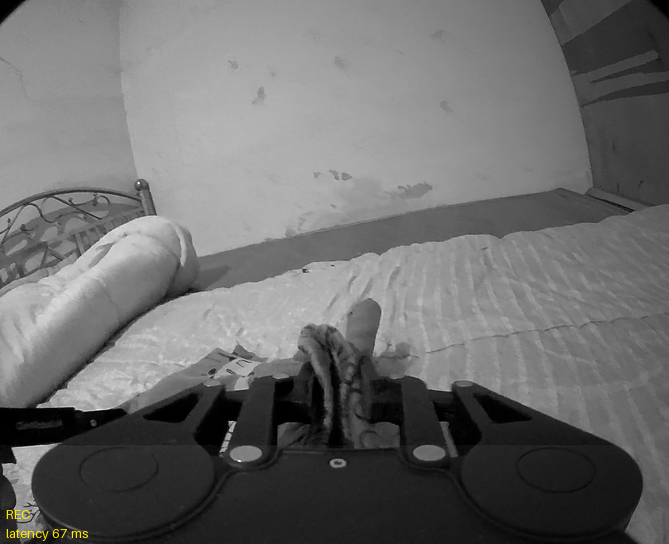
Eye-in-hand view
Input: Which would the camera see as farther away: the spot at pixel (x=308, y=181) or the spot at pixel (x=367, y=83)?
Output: the spot at pixel (x=308, y=181)
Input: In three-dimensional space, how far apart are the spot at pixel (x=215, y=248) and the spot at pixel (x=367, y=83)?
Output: about 115cm
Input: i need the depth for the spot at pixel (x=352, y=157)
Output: about 123cm
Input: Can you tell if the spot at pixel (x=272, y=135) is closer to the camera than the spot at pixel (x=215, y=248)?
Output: yep
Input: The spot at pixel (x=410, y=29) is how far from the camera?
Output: about 92cm
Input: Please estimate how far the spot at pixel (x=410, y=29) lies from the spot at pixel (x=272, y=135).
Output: about 78cm
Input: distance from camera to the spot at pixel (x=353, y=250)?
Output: about 88cm
